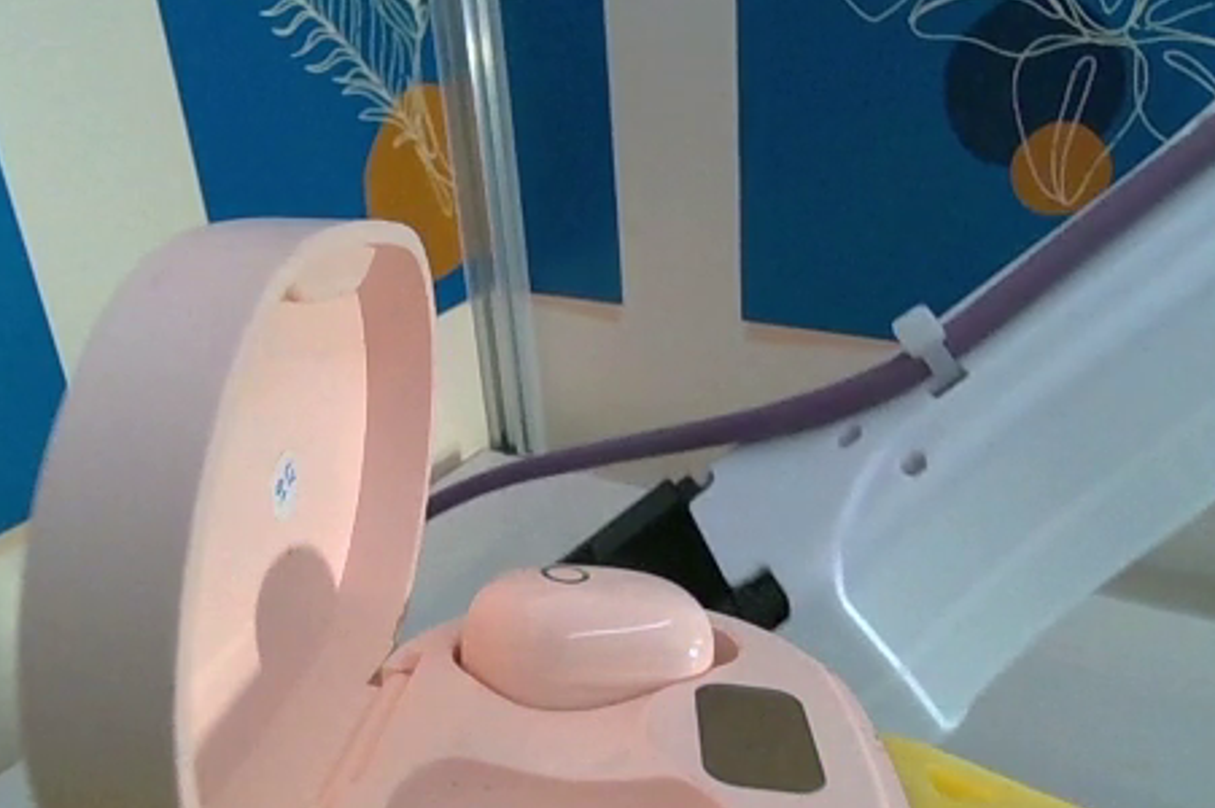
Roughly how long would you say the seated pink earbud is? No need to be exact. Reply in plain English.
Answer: around 2 cm
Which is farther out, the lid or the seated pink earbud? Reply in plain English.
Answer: It would be the seated pink earbud.
